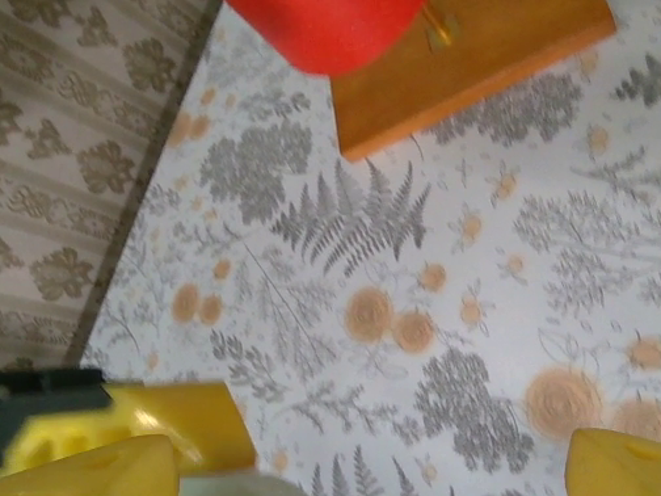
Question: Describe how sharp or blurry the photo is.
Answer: Somewhat soft and blurry

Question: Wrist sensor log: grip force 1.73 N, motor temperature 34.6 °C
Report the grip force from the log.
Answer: The grip force is 1.73 N.

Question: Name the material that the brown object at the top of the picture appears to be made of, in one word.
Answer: Wood

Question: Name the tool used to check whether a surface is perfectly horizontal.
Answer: A spirit level

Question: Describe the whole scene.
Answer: A white surface printed with grey plants and orange flowers fills most of the view, with a brown wooden object and something red at the top. A yellow and black object lies at the lower left, and yellow gripper fingers show at the bottom corners. Patterned beige material is visible along the left side.

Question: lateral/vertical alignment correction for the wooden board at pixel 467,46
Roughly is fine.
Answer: right 8 cm, up 6 cm

